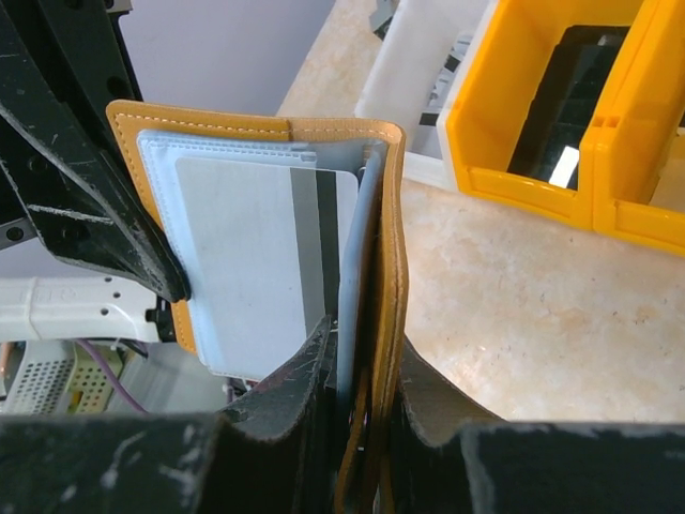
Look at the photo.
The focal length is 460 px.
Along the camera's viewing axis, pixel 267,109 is 772 mm out.
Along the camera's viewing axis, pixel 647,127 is 277 mm out.
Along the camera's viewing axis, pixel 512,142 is 388 mm out.
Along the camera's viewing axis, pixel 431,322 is 419 mm out.
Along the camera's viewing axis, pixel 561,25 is 376 mm out.
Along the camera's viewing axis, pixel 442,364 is 401 mm out.
